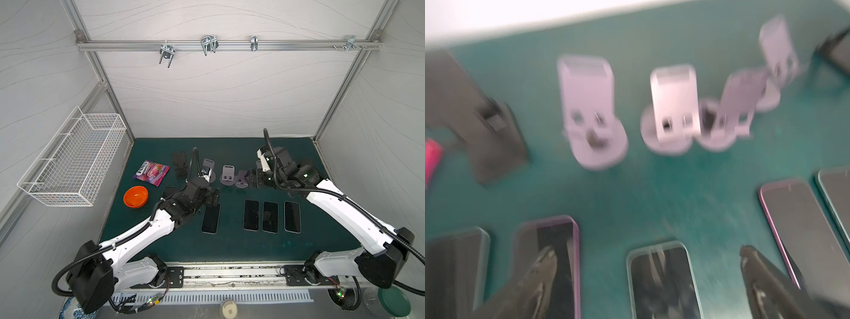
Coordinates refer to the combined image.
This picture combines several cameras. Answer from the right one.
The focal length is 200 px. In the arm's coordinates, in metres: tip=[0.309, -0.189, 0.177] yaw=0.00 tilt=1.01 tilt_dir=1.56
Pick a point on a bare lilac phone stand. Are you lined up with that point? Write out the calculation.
Bare lilac phone stand: at (591, 112)
Going straight down, the gripper lands at: (642, 270)
Offset right in the image ~ -0.062 m
Offset up in the image ~ 0.152 m
Image right, in the arm's axes = (cos(yaw), sin(yaw)) = (cos(0.00), sin(0.00)) = (1.000, 0.000)
Image up, in the arm's axes = (-sin(yaw), cos(yaw)) = (0.000, 1.000)
Move = offset right * image right + offset up * image up = -0.062 * (1.000, 0.000) + 0.152 * (0.000, 1.000) = (-0.062, 0.152) m
Goal = tip + move = (0.309, -0.189) + (-0.062, 0.152) = (0.247, -0.037) m
Length of the move = sqrt((-0.062)**2 + 0.152**2) = 0.164 m
Lined up (within 0.02 m)? 0.164 >= 0.02, so no
